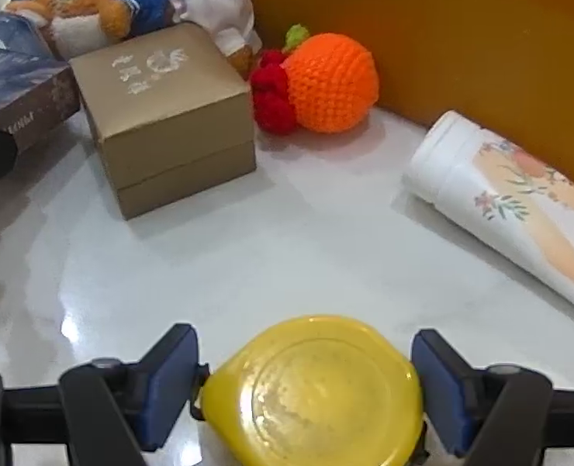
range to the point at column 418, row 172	20.9 centimetres.
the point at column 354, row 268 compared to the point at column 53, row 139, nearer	The point at column 354, row 268.
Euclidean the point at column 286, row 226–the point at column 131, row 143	6.6 centimetres.
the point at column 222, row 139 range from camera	21.7 centimetres.
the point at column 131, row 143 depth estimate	20.0 centimetres.
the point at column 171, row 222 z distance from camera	22.3 centimetres.
